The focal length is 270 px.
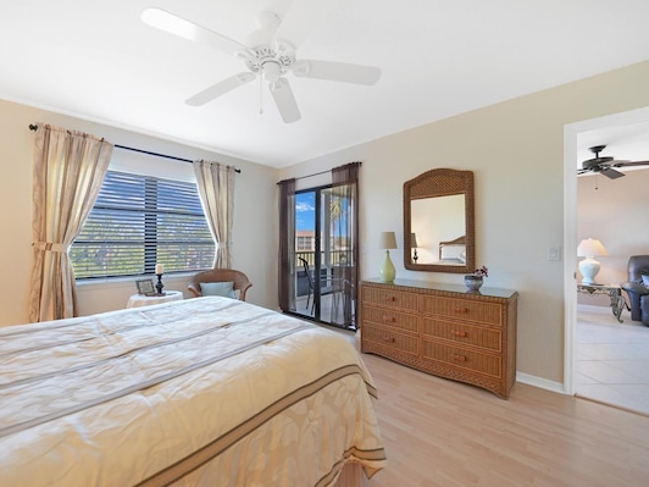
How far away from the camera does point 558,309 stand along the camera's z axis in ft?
7.93

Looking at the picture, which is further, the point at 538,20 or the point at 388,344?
the point at 388,344

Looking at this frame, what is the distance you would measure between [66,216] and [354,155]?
10.9 feet

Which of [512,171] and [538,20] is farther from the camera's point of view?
[512,171]

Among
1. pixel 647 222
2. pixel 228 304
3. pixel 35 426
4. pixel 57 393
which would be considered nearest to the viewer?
pixel 35 426

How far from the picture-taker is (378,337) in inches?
117

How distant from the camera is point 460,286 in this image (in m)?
2.84

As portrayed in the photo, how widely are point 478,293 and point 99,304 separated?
12.6 ft

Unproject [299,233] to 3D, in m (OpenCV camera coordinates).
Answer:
(-0.43, -0.15, 4.36)

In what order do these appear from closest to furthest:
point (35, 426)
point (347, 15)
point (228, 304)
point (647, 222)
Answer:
1. point (35, 426)
2. point (347, 15)
3. point (228, 304)
4. point (647, 222)

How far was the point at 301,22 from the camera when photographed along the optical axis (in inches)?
58.3

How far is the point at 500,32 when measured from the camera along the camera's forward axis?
181 cm

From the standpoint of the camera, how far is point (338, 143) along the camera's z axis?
12.1 ft

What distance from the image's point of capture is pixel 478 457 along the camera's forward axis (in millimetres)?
1641

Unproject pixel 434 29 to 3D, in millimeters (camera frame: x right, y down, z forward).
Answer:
(671, -1319, 1761)

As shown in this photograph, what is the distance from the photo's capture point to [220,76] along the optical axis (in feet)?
7.02

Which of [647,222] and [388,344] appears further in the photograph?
[647,222]

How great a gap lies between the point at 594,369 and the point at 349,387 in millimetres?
2926

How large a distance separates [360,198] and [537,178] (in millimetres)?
1785

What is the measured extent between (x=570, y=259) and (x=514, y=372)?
1074 mm

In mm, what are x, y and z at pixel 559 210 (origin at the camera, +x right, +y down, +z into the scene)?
(1943, -270, 2426)

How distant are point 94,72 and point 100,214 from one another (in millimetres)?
1511

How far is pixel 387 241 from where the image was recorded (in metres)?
3.14
